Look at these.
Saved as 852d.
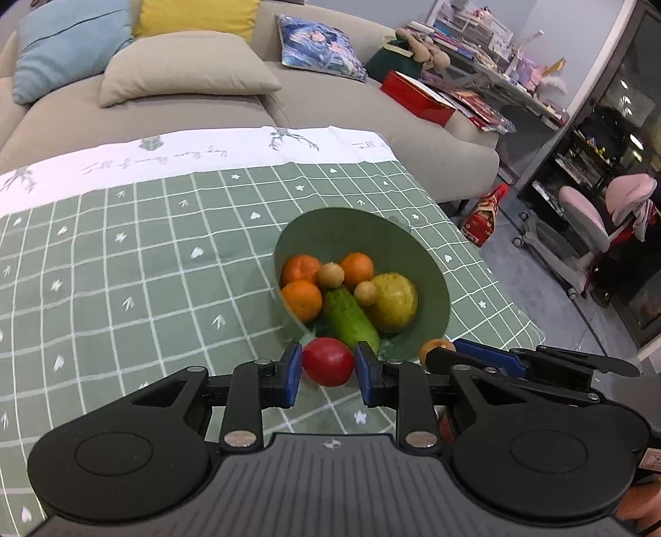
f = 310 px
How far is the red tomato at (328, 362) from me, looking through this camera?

14.8 cm

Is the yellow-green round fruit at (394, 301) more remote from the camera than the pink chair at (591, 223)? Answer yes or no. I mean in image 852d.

no

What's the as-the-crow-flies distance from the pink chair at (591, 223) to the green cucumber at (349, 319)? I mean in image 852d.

163.1 cm

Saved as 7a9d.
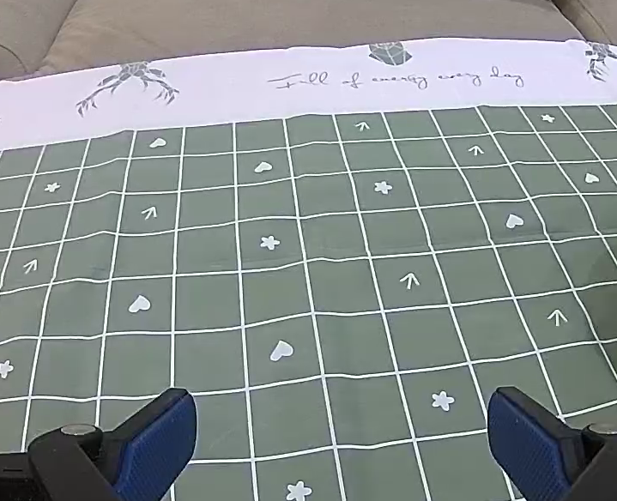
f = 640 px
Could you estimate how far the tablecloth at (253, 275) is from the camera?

45.3 cm

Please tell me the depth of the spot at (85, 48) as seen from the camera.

74.7 cm

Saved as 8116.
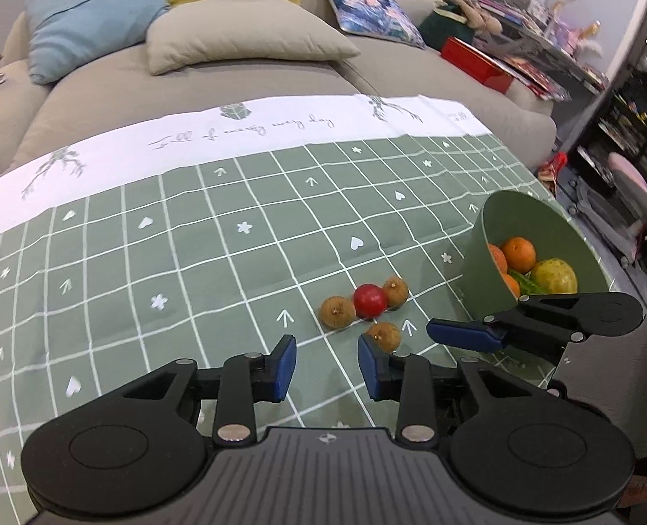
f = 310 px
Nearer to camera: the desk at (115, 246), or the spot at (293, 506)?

the spot at (293, 506)

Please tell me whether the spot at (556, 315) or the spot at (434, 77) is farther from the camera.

the spot at (434, 77)

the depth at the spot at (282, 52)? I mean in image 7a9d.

69.9 cm

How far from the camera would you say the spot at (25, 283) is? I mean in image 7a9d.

45.1 cm

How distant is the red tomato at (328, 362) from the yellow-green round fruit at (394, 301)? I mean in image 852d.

19.2 cm

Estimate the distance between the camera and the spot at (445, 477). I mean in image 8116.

4.5 cm

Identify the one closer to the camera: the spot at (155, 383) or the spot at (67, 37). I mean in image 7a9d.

the spot at (155, 383)

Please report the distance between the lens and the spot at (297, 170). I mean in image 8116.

36.3 cm

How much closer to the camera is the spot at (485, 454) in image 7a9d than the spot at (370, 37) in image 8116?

48.0 cm

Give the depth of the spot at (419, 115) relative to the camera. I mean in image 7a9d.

59.8 cm

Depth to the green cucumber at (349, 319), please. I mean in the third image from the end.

26.0 cm

